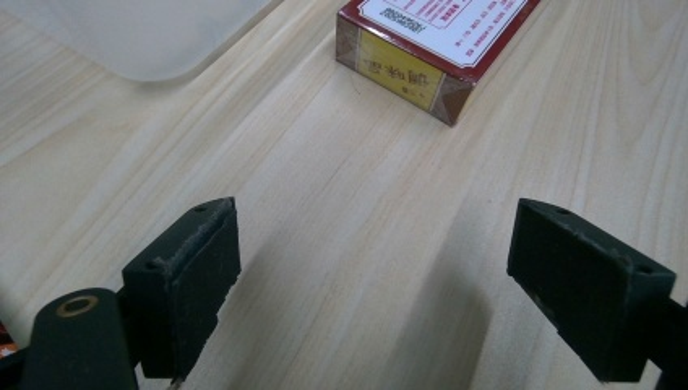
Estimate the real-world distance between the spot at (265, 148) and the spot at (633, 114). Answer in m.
~0.154 m

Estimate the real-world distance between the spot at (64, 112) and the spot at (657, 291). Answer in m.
~0.182 m

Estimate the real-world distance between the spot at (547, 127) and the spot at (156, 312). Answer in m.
~0.150 m

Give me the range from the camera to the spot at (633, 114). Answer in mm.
The depth is 148 mm.

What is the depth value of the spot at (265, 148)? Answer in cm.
That's 13.1 cm.

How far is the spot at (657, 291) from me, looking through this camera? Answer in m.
Maybe 0.061 m.

